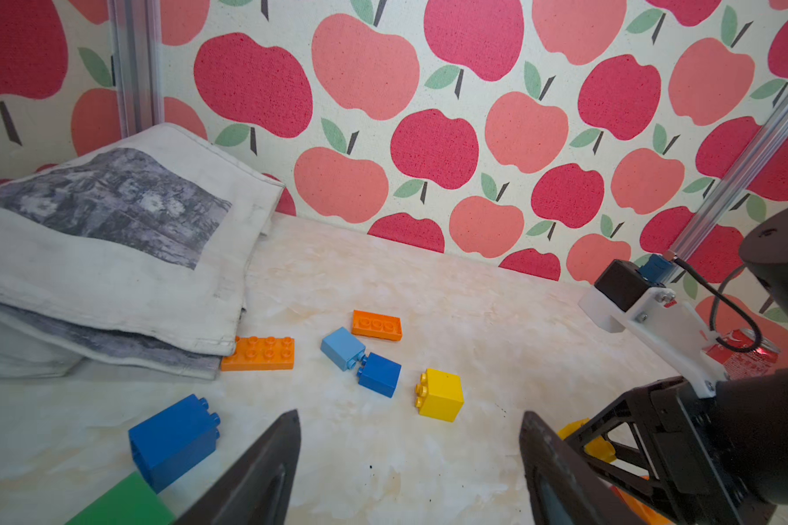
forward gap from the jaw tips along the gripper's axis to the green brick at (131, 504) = 26 millimetres
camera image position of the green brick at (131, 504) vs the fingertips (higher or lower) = lower
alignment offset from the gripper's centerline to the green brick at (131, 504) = left 156 millimetres / down 102 millimetres
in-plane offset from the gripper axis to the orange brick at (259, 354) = left 150 millimetres / down 125 millimetres
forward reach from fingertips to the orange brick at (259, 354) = 158 millimetres
